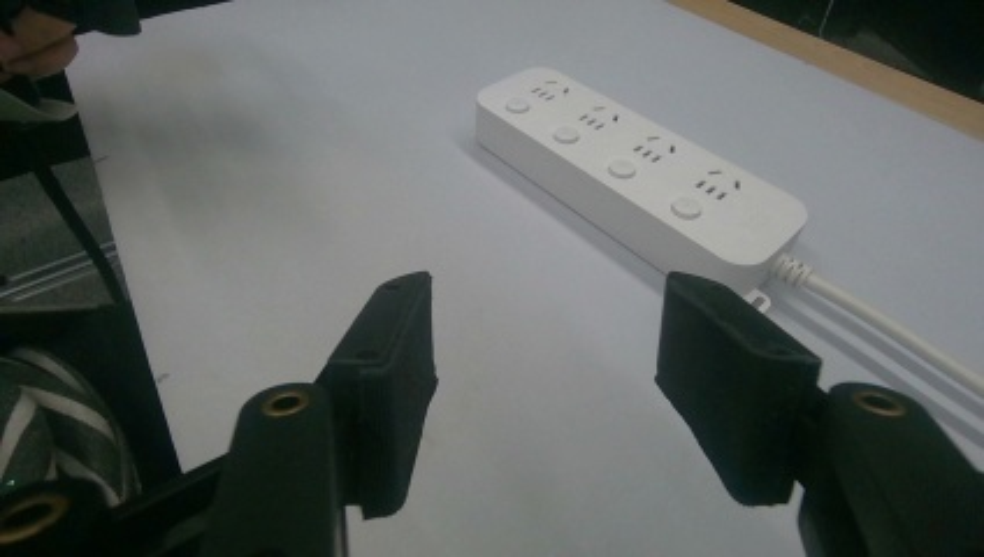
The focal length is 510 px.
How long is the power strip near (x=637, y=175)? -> 7.6 inches.
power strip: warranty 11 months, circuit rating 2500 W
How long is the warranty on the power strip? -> The power strip's warranty is 11 months.
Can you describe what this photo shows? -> A white power strip with four outlets and four round buttons lies on a pale tabletop, with its cord running off to the right. The two dark jaws of a gripper reach in from the bottom of the view. At the left edge, part of a person's hand and some striped fabric can be seen.
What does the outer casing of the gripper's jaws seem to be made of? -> The jaws seem to be made of black plastic or rubber.
